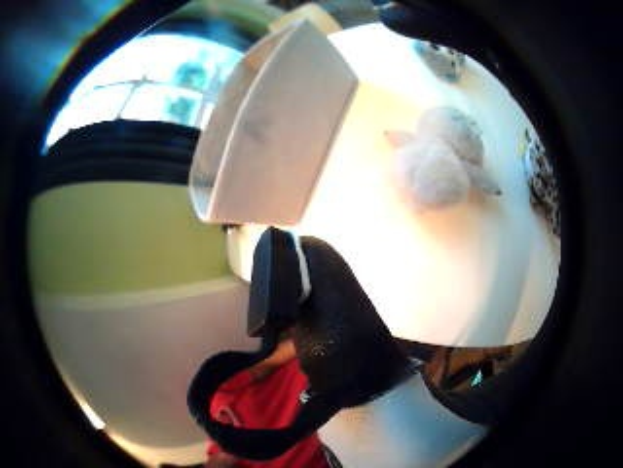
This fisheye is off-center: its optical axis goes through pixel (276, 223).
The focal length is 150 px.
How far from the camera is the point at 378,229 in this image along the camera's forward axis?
7.27 inches

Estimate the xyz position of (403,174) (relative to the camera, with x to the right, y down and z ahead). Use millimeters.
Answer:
(170, -66, 157)

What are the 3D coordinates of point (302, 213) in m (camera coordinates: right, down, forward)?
(0.046, -0.019, 0.267)

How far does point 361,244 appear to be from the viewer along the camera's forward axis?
203 millimetres

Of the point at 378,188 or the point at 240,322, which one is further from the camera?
the point at 240,322

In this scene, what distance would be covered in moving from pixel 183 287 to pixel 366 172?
0.56m

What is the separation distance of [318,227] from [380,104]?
0.24 meters

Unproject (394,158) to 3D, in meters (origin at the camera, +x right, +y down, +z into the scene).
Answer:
(0.163, -0.091, 0.165)

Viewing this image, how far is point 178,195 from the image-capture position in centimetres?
46.0

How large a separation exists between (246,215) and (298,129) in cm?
13.9

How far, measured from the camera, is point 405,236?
0.16 m

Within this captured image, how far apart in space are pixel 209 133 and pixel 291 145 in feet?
0.85

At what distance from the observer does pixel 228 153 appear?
6.11 inches

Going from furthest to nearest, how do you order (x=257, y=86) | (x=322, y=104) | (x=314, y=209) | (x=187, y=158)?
1. (x=187, y=158)
2. (x=314, y=209)
3. (x=322, y=104)
4. (x=257, y=86)

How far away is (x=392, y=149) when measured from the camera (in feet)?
0.54

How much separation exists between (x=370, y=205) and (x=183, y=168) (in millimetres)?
661

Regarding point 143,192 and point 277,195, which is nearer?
point 277,195

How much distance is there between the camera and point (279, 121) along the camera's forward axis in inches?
6.50

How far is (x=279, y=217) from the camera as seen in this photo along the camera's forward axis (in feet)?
0.79

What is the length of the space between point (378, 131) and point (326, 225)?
17.3 cm

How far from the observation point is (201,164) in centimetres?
34.2

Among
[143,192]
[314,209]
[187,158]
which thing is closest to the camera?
[314,209]

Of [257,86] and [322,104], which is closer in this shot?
[257,86]
